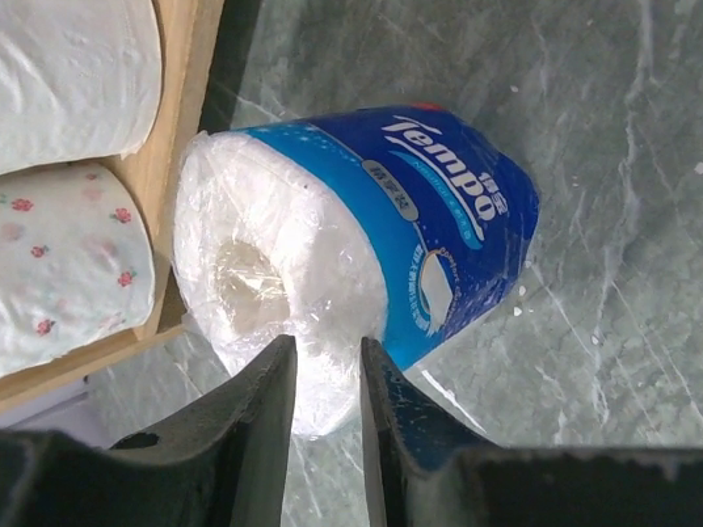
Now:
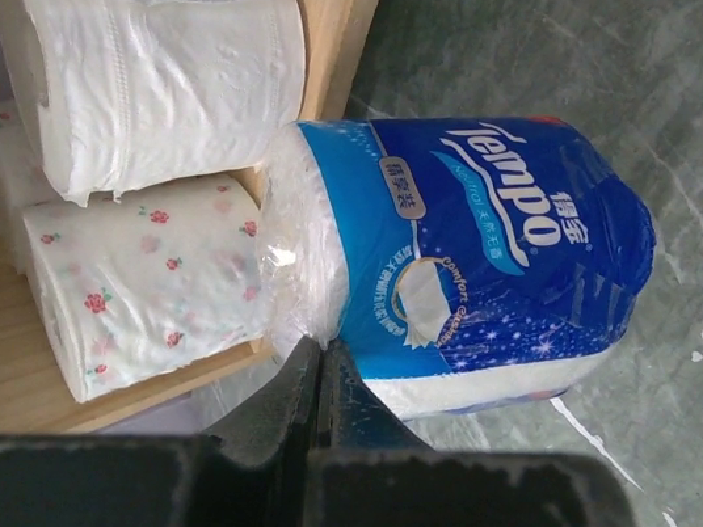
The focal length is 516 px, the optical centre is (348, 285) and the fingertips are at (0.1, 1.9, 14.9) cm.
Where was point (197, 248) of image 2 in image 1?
[65, 235]
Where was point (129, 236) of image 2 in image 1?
out of view
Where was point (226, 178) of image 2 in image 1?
[96, 166]
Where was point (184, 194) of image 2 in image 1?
[49, 182]
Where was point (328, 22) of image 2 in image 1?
[179, 13]
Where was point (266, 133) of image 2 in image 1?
[127, 120]
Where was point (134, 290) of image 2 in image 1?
out of view
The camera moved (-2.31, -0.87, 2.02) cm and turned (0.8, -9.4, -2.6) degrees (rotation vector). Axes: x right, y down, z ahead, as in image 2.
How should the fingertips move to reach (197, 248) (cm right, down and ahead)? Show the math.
Match in image 1: (65, 235)
Lens distortion: small, but the shift is too small to rely on once the turn is undone
Depth by eye ≈ 27.2 cm
Right of the camera = (x - centre x) · depth / focal length = (197 - 348) · 27.2 / 516 = -8.0 cm
Down from the camera = (y - centre y) · depth / focal length = (248 - 285) · 27.2 / 516 = -2.0 cm
Offset = (right, down, depth) - fingertips = (-8.0, -2.0, 27.2) - (0.1, 1.9, 14.9) = (-8.1, -3.9, 12.3) cm
Between the fingers? no
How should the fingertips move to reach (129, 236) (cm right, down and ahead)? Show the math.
Match in image 1: out of view, so can't triangulate
Depth by eye ≈ 25.6 cm
Right of the camera = (x - centre x) · depth / focal length = (129 - 348) · 25.6 / 516 = -10.9 cm
Down from the camera = (y - centre y) · depth / focal length = (236 - 285) · 25.6 / 516 = -2.4 cm
Offset = (right, down, depth) - fingertips = (-10.9, -2.4, 25.6) - (0.1, 1.9, 14.9) = (-11.0, -4.3, 10.7) cm
Between the fingers? no
